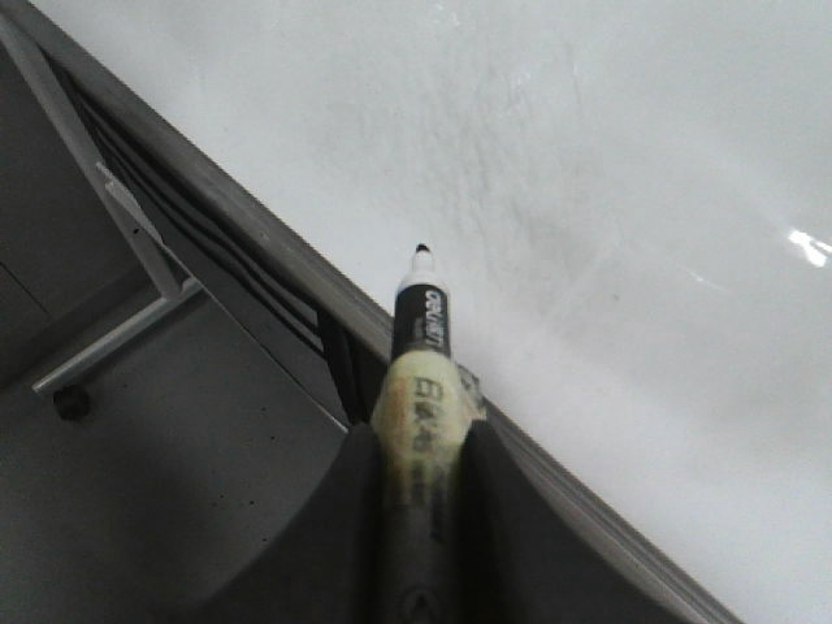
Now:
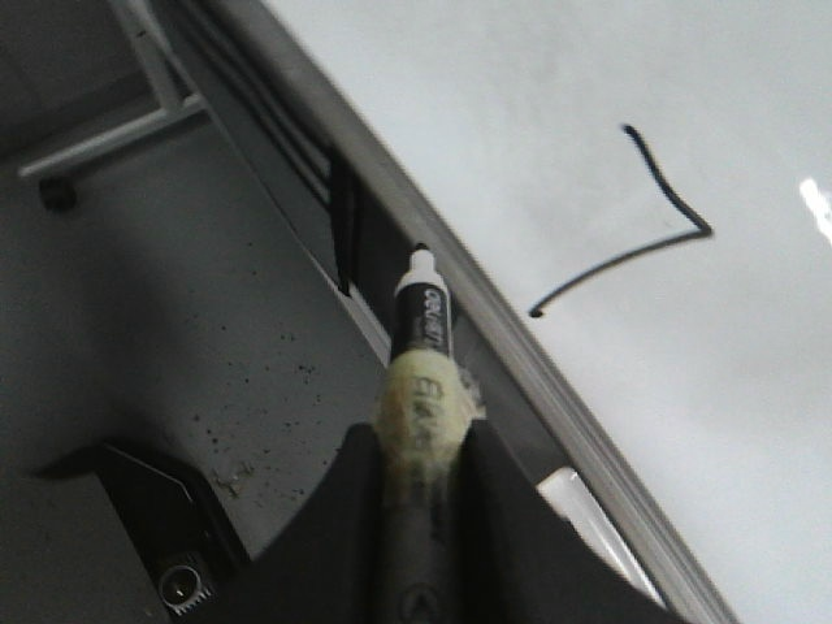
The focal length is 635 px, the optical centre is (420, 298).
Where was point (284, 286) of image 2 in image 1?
[302, 444]
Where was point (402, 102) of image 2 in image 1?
[362, 242]
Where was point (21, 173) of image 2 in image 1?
[35, 389]
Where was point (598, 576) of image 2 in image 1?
on the gripper
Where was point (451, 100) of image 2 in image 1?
[404, 232]
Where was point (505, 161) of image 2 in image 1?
[462, 274]
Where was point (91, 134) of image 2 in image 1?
[99, 337]
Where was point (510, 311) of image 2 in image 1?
[499, 409]
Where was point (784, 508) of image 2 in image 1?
[806, 548]
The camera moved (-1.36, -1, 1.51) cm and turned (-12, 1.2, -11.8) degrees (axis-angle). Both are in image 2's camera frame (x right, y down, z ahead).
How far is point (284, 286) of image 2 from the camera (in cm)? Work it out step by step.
Match in image 1: (302, 444)
Lens distortion: small
With the camera's turn undone = (302, 444) rotated by (12, -1.2, 11.8) degrees = (277, 282)
Parallax in x = 277 - 284 = -7 px, too small to triangulate
Depth ~ 116.1 cm
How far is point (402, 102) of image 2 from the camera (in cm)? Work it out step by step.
Match in image 1: (362, 242)
Lens distortion: small
With the camera's turn undone = (362, 242) rotated by (12, -1.2, 11.8) degrees = (373, 91)
Parallax in x = 373 - 402 = -29 px
Pixels from centre = 373 - 420 = -47 px
Depth = (focal length * move right - pixels from centre * move ahead) / parallax = (635 * (-1.36) - (-47) * 1.51) / (-29) = (-863.6 - (-70.97)) / (-29) = -792.63 / (-29) = 27.3 cm
